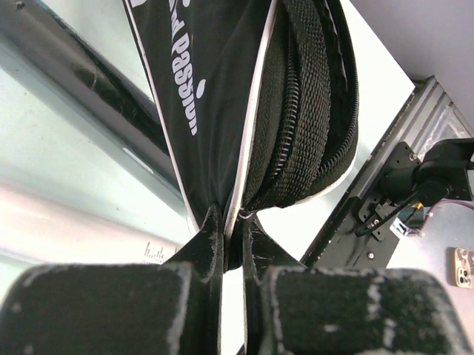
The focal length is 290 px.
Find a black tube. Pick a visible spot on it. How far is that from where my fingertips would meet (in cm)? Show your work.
Where the fingertips would meet: pixel (235, 211), depth: about 14.9 cm
Black tube: pixel (35, 36), depth: about 29.1 cm
Forward = object depth - fingertip depth = 29.1 - 14.9 = 14.2 cm
Right of the fingertips: about -20.4 cm
Down from the fingertips: about -15.9 cm
Straight-line distance = sqrt(forward^2 + right^2 + down^2) = sqrt(14.2^2 + (-20.4)^2 + (-15.9)^2) = 29.5 cm
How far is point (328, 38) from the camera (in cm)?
14.8
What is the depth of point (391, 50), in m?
0.66
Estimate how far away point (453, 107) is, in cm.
65.1
